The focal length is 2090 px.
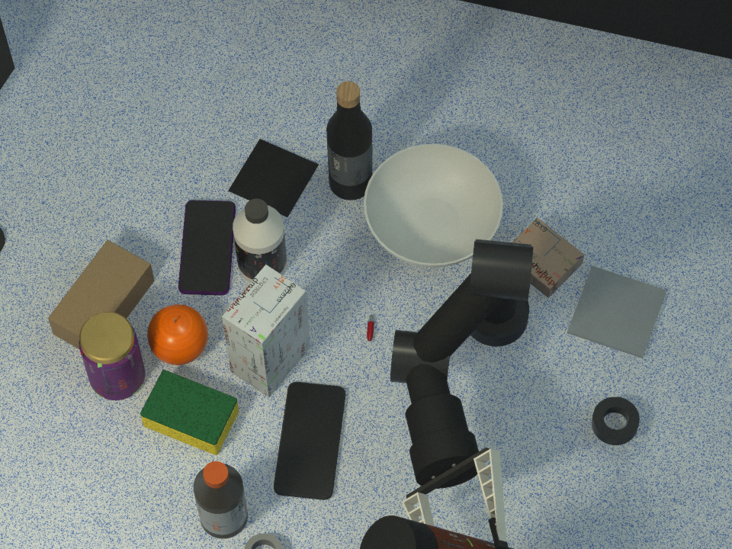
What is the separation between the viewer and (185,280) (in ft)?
9.162

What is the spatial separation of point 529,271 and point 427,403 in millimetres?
216

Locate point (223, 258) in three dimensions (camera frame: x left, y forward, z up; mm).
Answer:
(192, 2807, 21)

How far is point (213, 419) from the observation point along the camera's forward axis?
8.745 ft

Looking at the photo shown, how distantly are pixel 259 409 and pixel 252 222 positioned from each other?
0.804ft

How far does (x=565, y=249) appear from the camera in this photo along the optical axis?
9.146ft

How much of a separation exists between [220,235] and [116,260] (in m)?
0.152

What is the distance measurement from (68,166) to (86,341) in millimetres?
355

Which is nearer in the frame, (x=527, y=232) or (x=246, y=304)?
(x=246, y=304)

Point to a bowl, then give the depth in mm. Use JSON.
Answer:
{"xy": [432, 204], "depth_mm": 2848}

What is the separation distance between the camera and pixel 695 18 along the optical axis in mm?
2895

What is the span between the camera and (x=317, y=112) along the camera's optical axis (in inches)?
115.00

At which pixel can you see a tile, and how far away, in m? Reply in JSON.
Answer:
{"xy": [617, 312], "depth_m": 2.769}

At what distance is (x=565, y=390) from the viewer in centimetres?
272.5

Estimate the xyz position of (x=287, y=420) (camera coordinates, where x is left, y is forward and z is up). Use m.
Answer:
(0.102, 2.699, -0.188)

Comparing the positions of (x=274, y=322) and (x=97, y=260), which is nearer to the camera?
(x=274, y=322)

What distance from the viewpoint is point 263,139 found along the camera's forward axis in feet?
9.521

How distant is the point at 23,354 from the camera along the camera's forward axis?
275.4cm

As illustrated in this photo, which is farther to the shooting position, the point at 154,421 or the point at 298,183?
the point at 298,183
